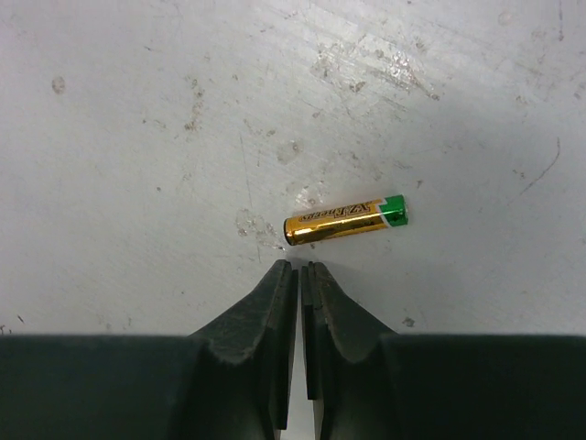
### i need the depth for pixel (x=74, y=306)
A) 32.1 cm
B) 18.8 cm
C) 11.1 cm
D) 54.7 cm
B) 18.8 cm

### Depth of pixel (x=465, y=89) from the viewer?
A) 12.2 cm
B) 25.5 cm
A) 12.2 cm

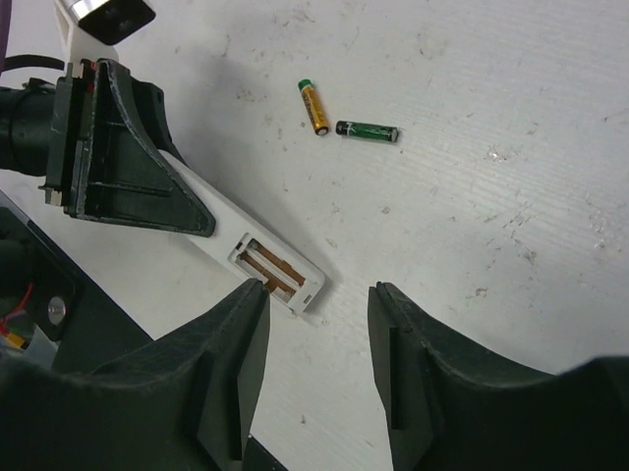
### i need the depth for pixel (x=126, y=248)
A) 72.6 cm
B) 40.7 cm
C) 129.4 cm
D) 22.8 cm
B) 40.7 cm

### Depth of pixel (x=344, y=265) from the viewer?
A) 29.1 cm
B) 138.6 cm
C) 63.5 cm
A) 29.1 cm

